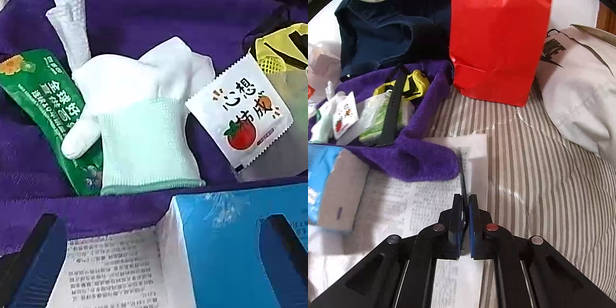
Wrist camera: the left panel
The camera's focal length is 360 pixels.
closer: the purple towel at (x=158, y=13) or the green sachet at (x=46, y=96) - the green sachet
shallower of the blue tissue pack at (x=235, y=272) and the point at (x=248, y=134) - the blue tissue pack at (x=235, y=272)
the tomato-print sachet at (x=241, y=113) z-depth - 24.5 centimeters
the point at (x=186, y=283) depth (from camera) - 16.7 centimeters
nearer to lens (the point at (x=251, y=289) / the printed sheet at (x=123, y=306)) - the point at (x=251, y=289)
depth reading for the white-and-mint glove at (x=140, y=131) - 22.2 centimeters
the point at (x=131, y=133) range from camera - 22.2 centimeters
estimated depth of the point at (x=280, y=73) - 28.1 centimeters
